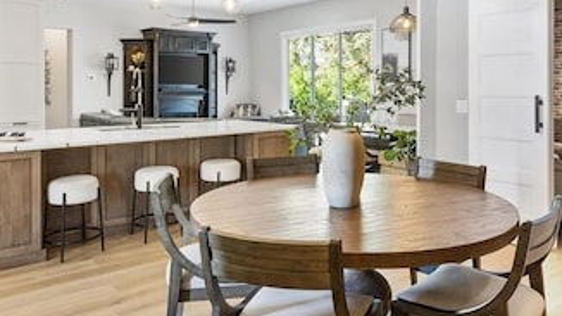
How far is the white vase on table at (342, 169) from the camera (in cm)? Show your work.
Edges: (346, 128), (338, 209)
Actual size ≈ 33.5 cm
Apparent size = √((346 - 338)² + (209 - 128)²) = 81 px
Focal length ≈ 510 px
Distance from the camera = focal length × actual size / apparent size = 510 × 33.5 / 81 = 210.9 cm
